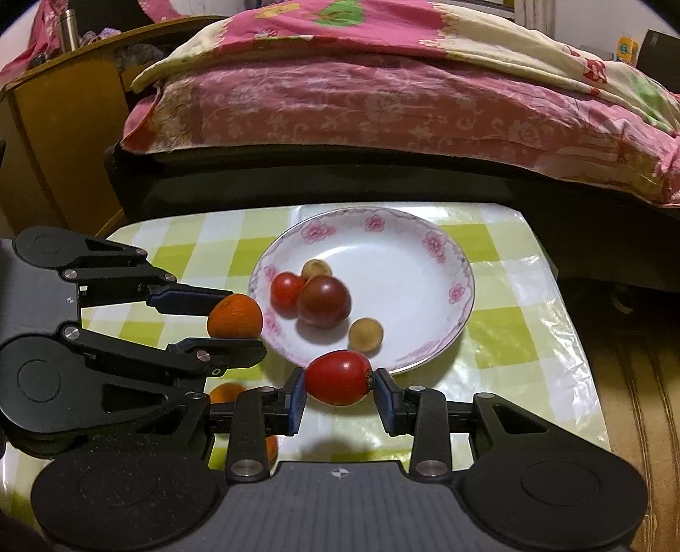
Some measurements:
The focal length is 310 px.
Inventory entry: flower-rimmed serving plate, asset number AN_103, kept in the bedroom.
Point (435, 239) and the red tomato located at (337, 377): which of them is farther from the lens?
point (435, 239)
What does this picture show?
Two black robotic grippers hold small round fruits or vegetables near a plate on a checked tablecloth, with a bed behind.
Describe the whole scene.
A table with a green-and-white checked cover holds a white plate with pink flowers around its rim, with several small round items on it. Two black grippers reach in from the left and the bottom, one holding an orange item and the other a red one. Behind the table is a bed with pink and cream patterned bedding, and a wooden piece of furniture stands at the left.
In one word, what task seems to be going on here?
Sorting
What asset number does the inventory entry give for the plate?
AN_103
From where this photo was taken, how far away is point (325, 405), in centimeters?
21.7
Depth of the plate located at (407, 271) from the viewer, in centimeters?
28.0
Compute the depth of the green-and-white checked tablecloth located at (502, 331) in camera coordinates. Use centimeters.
23.8
